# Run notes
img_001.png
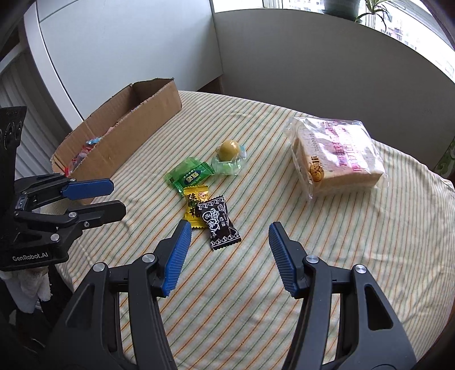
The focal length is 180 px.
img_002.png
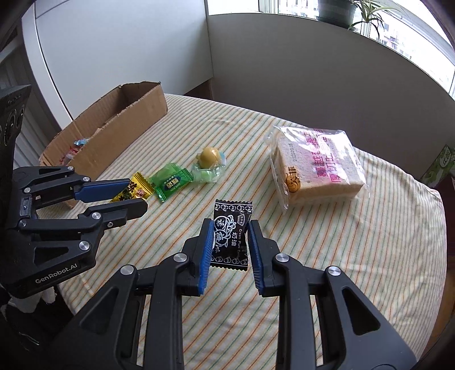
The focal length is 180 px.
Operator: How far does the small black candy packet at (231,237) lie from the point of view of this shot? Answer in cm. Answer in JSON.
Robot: {"estimate_cm": 11.6}
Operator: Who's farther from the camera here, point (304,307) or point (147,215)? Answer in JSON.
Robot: {"estimate": "point (147,215)"}
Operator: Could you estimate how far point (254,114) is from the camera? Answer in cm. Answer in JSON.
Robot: {"estimate_cm": 28.0}
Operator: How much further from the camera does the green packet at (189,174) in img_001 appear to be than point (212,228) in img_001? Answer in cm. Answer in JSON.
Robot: {"estimate_cm": 4.7}
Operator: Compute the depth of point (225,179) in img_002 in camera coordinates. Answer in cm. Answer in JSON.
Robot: {"estimate_cm": 20.7}
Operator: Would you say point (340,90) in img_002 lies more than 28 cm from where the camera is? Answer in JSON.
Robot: {"estimate": true}
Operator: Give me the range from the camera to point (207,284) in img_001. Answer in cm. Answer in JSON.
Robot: {"estimate_cm": 13.4}
